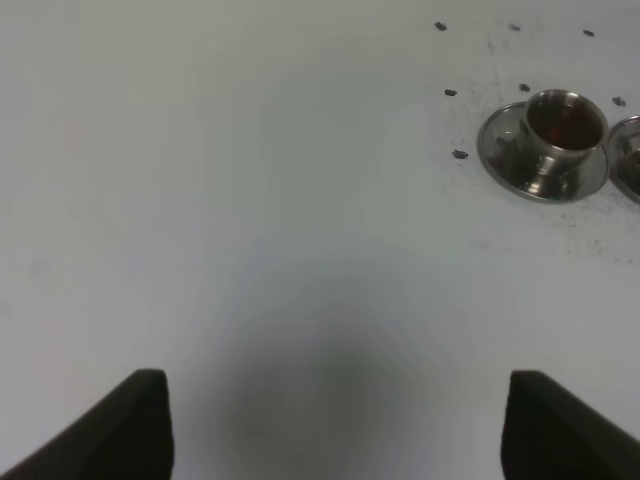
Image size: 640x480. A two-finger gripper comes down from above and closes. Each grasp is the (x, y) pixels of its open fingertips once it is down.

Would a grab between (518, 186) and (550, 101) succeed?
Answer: Yes

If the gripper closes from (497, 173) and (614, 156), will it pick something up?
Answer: Yes

